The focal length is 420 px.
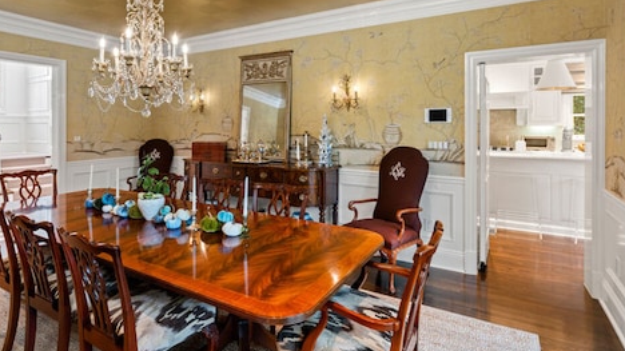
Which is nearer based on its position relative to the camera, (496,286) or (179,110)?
(496,286)

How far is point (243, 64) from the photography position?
539 cm

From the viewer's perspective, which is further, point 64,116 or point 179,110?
point 179,110

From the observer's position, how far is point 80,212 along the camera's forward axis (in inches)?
113

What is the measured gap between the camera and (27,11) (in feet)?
14.3

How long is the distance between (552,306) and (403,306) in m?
2.41

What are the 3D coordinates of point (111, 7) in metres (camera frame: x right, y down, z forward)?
(-2.08, -1.74, 4.27)

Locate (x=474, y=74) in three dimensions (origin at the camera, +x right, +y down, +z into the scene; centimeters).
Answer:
(150, -94, 416)

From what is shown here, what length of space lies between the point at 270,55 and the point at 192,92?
1.41 metres

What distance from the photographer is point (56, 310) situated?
2.03m

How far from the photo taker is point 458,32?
13.7 feet

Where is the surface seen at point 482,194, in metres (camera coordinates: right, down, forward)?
(1.65, 0.19, 4.32)

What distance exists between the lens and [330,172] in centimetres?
461

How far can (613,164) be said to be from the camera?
322cm

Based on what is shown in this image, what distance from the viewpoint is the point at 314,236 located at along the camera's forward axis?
237 centimetres

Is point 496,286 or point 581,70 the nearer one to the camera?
point 496,286

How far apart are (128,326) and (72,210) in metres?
1.72

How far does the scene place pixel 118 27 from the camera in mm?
5039

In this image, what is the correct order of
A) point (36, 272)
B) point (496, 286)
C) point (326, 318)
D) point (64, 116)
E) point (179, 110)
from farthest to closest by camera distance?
point (179, 110), point (64, 116), point (496, 286), point (36, 272), point (326, 318)

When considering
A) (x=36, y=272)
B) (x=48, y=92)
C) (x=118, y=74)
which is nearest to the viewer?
(x=36, y=272)

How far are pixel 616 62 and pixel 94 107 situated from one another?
556 centimetres

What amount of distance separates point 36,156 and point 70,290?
7390 millimetres

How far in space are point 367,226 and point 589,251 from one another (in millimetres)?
1859
